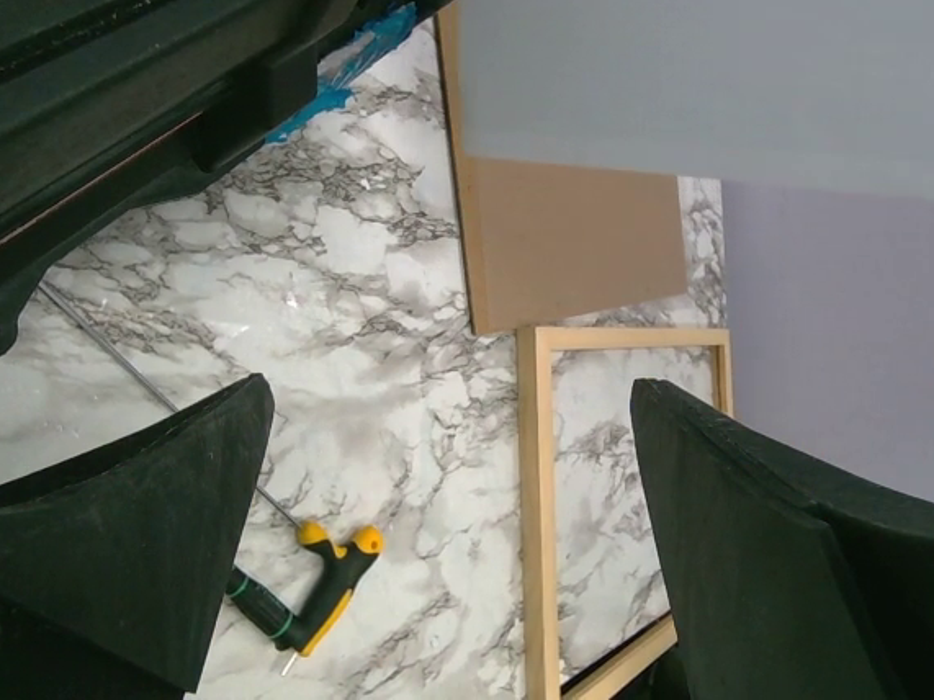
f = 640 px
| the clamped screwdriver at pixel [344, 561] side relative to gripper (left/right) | left |
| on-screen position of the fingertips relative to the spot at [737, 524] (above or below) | above |
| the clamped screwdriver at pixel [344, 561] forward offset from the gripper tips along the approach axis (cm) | 5 |
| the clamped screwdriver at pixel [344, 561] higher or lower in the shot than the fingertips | lower |
